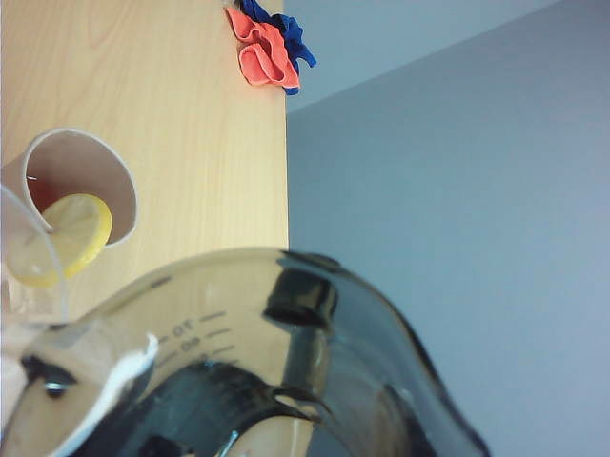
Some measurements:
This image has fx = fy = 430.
the camera and the surface at x=130, y=206 more than 0.65 feet apart? (yes/no)
Yes
How much farther than the surface at x=283, y=181 is the surface at x=457, y=352 from the camera (feet)? Write numbers in words.
Two feet
farther from camera: the surface at x=448, y=24 or the surface at x=493, y=289?
The surface at x=448, y=24
Is the surface at x=433, y=285 less than 3 feet out from the lens? (yes/no)
No
Could you estimate how far the surface at x=467, y=397 is from the camera (feet)? Write numbers in words.
Five feet
What distance separates the surface at x=283, y=181 from the surface at x=493, y=289 (feet)? Write numbers in words.
Three feet
How far apart are the surface at x=433, y=285 and the surface at x=448, y=24 in real space, point to point (feet)? Write numbers in words.
Four feet
